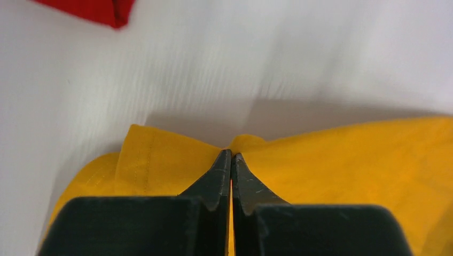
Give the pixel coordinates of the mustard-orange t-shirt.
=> column 331, row 154
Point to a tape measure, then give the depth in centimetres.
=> No tape measure in view, so I can't say.
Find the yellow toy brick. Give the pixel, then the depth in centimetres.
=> This photo doesn't show any yellow toy brick.
